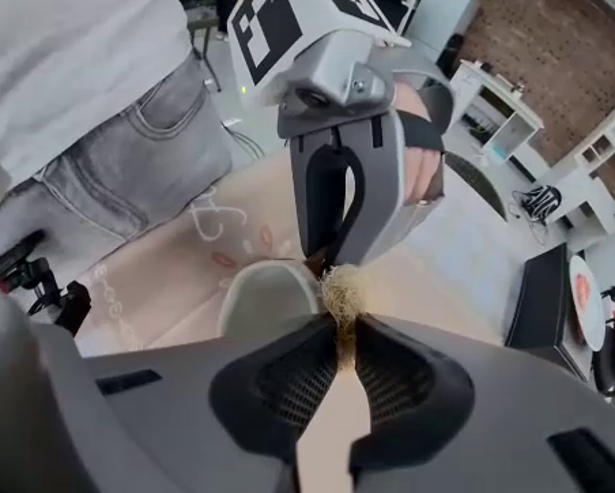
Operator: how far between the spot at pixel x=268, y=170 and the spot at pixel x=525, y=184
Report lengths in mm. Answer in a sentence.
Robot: Measured in 3D, the distance from the spot at pixel x=268, y=170 to the spot at pixel x=525, y=184 is 3209 mm.
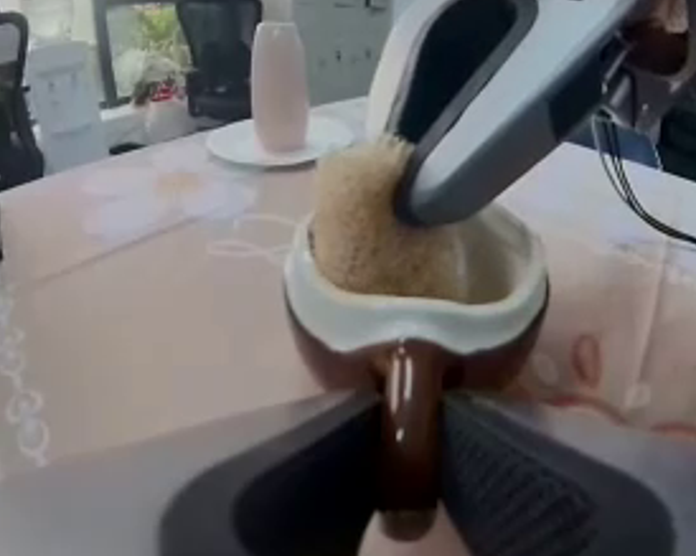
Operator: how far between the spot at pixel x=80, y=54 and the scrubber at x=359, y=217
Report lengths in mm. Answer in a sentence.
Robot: Measured in 3D, the distance from the spot at pixel x=80, y=54 to the scrubber at x=359, y=217 is 2049 mm.
